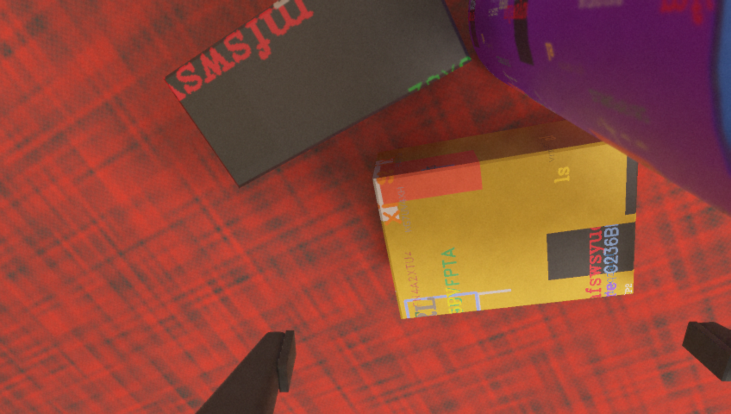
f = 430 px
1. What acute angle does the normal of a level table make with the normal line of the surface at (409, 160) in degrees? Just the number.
90
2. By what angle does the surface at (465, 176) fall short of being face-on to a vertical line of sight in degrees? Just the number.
0
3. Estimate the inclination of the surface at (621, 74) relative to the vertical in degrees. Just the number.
0
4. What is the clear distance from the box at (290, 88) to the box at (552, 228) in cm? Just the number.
2.2
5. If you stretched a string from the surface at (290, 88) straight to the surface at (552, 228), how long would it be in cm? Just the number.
9.4
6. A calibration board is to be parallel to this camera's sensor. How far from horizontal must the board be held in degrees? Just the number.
24
